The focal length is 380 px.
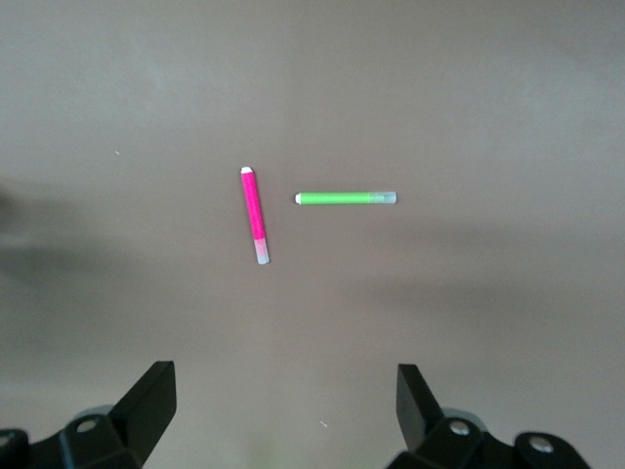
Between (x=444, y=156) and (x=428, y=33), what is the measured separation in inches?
5.96

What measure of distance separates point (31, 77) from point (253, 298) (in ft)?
1.338

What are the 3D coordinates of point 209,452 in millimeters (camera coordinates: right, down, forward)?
(-174, 357, 618)

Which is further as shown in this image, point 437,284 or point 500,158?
point 437,284

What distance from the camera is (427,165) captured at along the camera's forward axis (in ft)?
1.631

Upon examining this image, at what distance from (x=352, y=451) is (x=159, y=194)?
0.500m

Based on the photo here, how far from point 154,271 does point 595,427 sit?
0.719m

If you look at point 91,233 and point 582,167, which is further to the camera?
point 91,233

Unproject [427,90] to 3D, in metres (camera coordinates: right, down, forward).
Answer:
(0.142, -0.184, 0.474)

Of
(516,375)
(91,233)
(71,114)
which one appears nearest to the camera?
(71,114)

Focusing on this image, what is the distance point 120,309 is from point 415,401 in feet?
1.788

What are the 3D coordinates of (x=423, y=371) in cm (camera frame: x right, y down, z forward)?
(16.5, 20.7, 57.3)

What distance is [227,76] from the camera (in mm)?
476

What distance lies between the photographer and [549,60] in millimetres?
463

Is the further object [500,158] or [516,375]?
[516,375]

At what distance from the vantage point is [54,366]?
0.583m

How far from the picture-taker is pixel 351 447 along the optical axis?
610 millimetres

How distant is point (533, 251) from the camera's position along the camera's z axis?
0.523 meters

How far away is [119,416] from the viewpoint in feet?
0.374

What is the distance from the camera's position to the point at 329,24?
0.459 metres

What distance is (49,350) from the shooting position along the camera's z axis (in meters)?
0.576

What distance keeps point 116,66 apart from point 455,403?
67.8 centimetres

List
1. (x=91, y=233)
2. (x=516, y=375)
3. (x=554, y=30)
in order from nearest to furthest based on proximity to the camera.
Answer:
1. (x=554, y=30)
2. (x=91, y=233)
3. (x=516, y=375)
